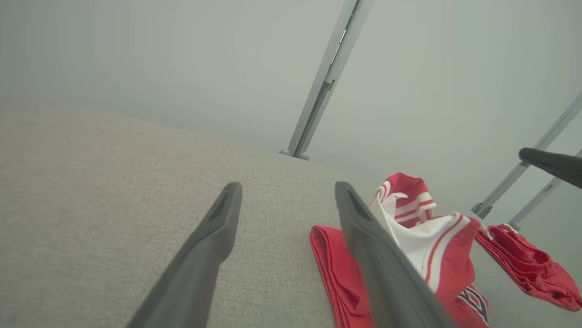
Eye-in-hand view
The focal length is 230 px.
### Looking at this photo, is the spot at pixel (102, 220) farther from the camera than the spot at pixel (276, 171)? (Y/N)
N.

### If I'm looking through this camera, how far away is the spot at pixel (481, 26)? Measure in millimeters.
Approximately 697mm.

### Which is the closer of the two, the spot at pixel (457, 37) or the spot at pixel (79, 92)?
The spot at pixel (79, 92).

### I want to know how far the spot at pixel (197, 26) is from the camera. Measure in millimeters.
Approximately 580mm.

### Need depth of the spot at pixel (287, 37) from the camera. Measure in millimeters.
Approximately 633mm.

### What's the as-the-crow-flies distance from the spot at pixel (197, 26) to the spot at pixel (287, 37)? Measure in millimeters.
Approximately 228mm.

